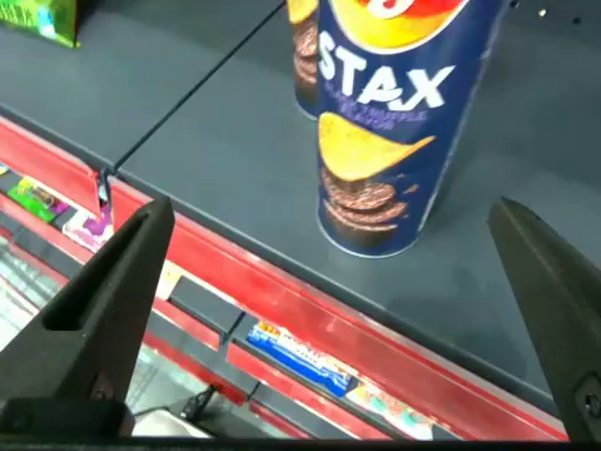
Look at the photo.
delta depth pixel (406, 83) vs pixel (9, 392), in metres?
The front-to-back separation from pixel (9, 392) back to pixel (406, 83) is 0.064 m.
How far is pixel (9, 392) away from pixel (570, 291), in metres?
The vector from pixel (9, 392) to pixel (570, 291) has a length of 0.103 m.
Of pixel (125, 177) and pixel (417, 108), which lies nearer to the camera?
Of pixel (125, 177) and pixel (417, 108), the camera is closer to pixel (417, 108).
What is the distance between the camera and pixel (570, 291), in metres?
Relative to the camera, pixel (570, 291) sits at a depth of 0.084 m.
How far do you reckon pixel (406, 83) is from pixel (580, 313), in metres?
The segment joining pixel (406, 83) and pixel (580, 313) has a length of 0.080 m.
